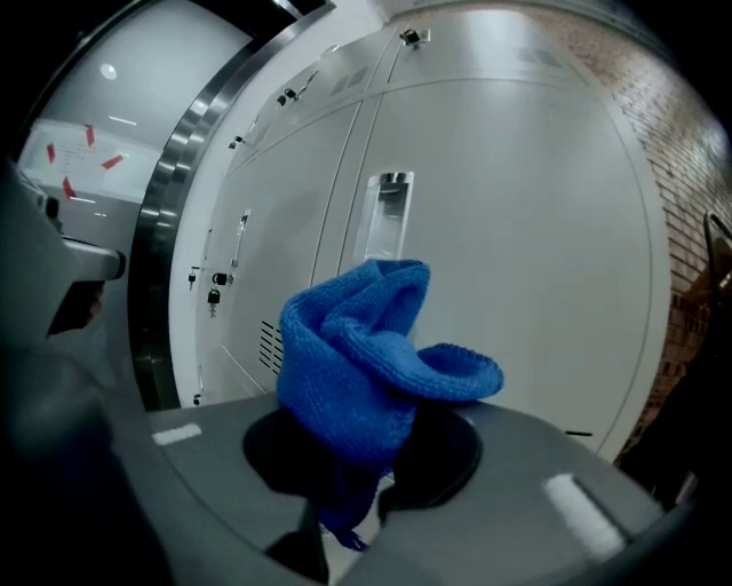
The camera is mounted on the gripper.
Relative to the camera, is the handle near column 387, row 218 farther off than point column 321, row 142? Return a boolean.
False
Please compare point column 448, row 239 and point column 279, row 338 and say which is nearer to the camera.
Point column 448, row 239.
Is point column 485, row 286 or point column 396, row 355 the nearer one?
Point column 396, row 355.
Is point column 477, row 302 at less than 9.3 inches from the camera? Return a boolean.
True
